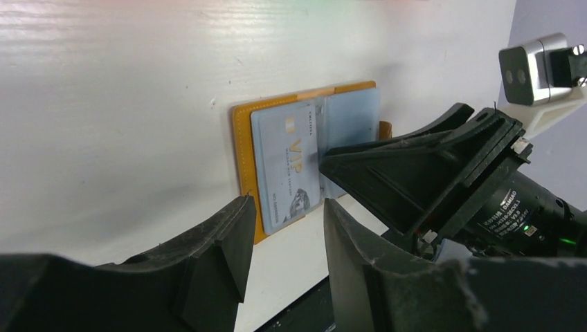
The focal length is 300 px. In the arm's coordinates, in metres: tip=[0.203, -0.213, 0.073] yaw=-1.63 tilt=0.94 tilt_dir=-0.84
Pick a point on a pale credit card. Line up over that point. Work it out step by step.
Pale credit card: at (286, 126)
Spot straight below the gripper: (219, 174)
Offset right in the picture ≈ 0.053 m
Offset up in the picture ≈ 0.027 m
Picture right, in the arm's axes = (cos(yaw), sin(yaw)) = (cos(-1.63), sin(-1.63)) = (-0.059, -0.998)
Picture up, in the arm's axes = (-sin(yaw), cos(yaw)) = (0.998, -0.059)
Move = offset right · picture right + offset up · picture up = 0.053 · (-0.059, -0.998) + 0.027 · (0.998, -0.059) = (0.024, -0.054) m
Target = tip + move = (0.203, -0.213) + (0.024, -0.054) = (0.227, -0.267) m
Distance to move = √(0.024² + (-0.054)²) = 0.059 m
Lined up before the move (within 0.02 m)? 0.059 ≥ 0.02, so no
